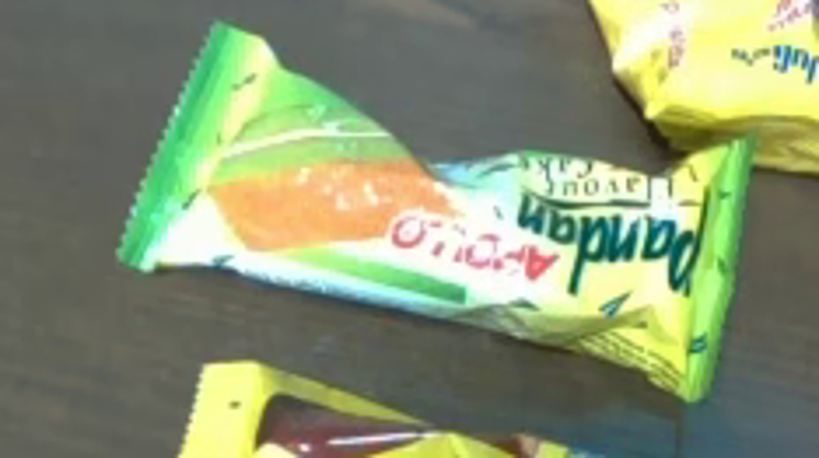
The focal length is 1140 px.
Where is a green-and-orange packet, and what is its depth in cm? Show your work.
Position in the image: (558, 249)
Edge pixels: (167, 139), (732, 274)
Size in the image = √((732 - 167)² + (274 - 139)²) = 581 px
Real size ≈ 11.9 cm
Distance from the camera = focal length · real size / size in the image = 1140 · 11.9 / 581 = 23.3 cm
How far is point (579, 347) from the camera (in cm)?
23.4
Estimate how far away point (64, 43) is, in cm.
27.2
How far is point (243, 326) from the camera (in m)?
0.234
